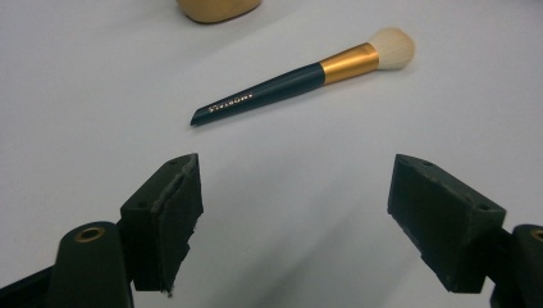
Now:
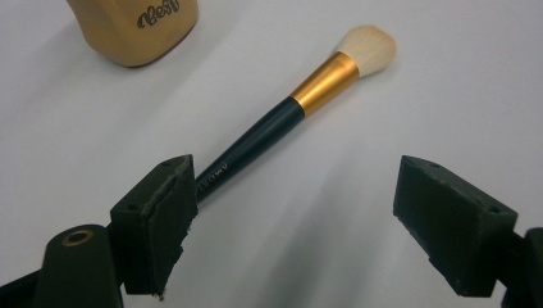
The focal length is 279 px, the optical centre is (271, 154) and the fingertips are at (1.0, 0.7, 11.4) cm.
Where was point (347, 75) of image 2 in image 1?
[369, 60]
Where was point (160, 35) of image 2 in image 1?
[229, 1]
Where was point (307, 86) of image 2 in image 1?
[334, 59]
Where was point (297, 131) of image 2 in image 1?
[316, 95]
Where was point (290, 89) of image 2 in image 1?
[320, 58]
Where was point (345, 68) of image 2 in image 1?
[368, 55]
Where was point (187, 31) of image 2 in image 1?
[251, 8]
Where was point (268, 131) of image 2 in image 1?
[293, 81]
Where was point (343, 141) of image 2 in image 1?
[352, 111]
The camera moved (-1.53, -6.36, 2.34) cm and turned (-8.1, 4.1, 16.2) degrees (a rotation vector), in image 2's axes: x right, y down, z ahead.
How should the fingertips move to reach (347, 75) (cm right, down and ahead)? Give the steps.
In image 1: (369, 60)
Lens distortion: small
Without the rotation = (369, 60) rotated by (8.1, -4.1, -16.2) degrees = (316, -6)
Parallax in y = -6 - 75 = -81 px
Pixels from centre = -6 - 154 = -160 px
Depth = (focal length * move down - pixels from centre * move ahead) / parallax = (279 * (-6.36) - (-160) * 2.34) / (-81) = (-1774.44 - (-374.4)) / (-81) = -1400.04 / (-81) = 17.3 cm
Right of the camera = (x - centre x) * depth / focal length = (347 - 271) * 17.3 / 279 = 4.7 cm
Down from the camera = (y - centre y) * depth / focal length = (75 - 154) * 17.3 / 279 = -4.9 cm
Offset = (right, down, depth) - fingertips = (4.7, -4.9, 17.3) - (1.0, 0.7, 11.4) = (3.7, -5.6, 5.9) cm
Between the fingers? no
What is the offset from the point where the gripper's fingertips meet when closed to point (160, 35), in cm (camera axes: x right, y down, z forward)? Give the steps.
In image 1: (229, 1)
Lens distortion: small
Without the rotation = (229, 1) rotated by (8.1, -4.1, -16.2) degrees = (152, -35)
Parallax in y = -35 - 35 = -70 px
Pixels from centre = -35 - 154 = -189 px
Depth = (focal length * move down - pixels from centre * move ahead) / parallax = (279 * (-6.36) - (-189) * 2.34) / (-70) = (-1774.44 - (-442.26)) / (-70) = -1332.18 / (-70) = 19.0 cm
Right of the camera = (x - centre x) * depth / focal length = (160 - 271) * 19.0 / 279 = -7.6 cm
Down from the camera = (y - centre y) * depth / focal length = (35 - 154) * 19.0 / 279 = -8.1 cm
Offset = (right, down, depth) - fingertips = (-7.6, -8.1, 19.0) - (1.0, 0.7, 11.4) = (-8.6, -8.8, 7.6) cm
Between the fingers? no
